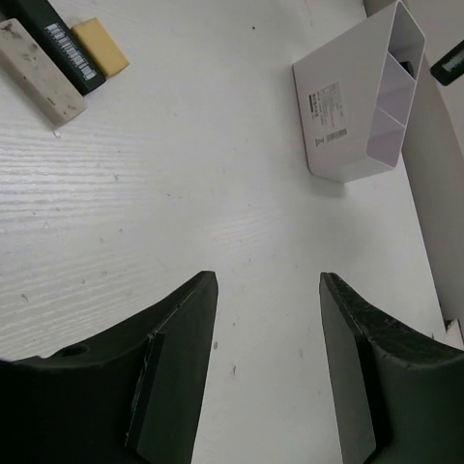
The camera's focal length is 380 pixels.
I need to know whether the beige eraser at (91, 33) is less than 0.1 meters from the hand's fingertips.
No.
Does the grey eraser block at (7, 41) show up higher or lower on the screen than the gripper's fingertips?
Higher.
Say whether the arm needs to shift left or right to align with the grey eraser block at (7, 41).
Left.
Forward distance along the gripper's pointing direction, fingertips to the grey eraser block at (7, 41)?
12.1 centimeters.
